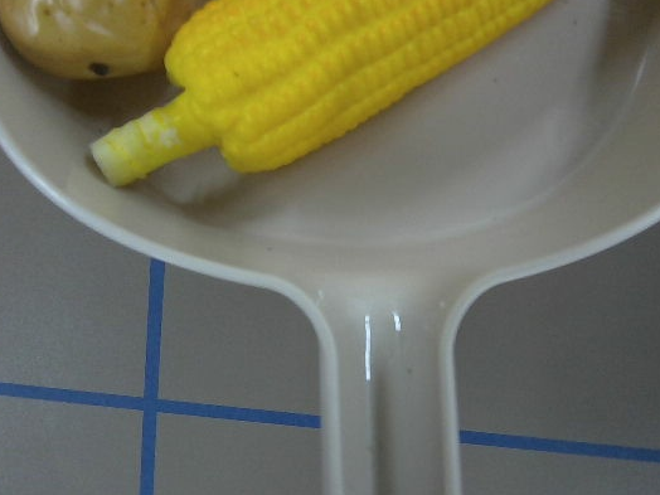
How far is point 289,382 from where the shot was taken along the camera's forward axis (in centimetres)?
42.1

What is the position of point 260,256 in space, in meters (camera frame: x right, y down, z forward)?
(-0.018, 0.002, 0.151)

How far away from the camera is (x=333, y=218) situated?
180mm

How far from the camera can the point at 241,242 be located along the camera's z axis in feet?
0.536

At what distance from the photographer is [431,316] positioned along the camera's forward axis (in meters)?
0.133

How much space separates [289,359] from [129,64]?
28.6 cm

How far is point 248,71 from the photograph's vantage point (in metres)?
0.151

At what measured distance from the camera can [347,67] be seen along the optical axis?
0.158m

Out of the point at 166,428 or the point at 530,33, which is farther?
the point at 166,428

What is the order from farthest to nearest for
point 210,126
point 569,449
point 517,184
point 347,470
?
point 569,449 > point 517,184 > point 210,126 > point 347,470

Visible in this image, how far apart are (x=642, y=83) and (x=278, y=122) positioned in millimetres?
118

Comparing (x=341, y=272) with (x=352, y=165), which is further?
(x=352, y=165)

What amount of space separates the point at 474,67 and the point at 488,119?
17 millimetres

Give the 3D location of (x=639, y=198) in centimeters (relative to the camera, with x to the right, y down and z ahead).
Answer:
(8.0, -1.3, 14.9)

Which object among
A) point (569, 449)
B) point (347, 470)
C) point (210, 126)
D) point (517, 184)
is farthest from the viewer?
point (569, 449)

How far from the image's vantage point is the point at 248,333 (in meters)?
0.416

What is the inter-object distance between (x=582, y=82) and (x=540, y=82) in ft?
0.045

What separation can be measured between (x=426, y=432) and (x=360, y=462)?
0.053 feet

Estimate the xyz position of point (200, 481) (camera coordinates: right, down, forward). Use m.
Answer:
(-0.096, 0.175, 0.437)

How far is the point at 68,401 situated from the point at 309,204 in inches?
13.25

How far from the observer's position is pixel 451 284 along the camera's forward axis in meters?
0.135

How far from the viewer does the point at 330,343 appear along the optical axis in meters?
0.134

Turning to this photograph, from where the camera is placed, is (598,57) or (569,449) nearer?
(598,57)
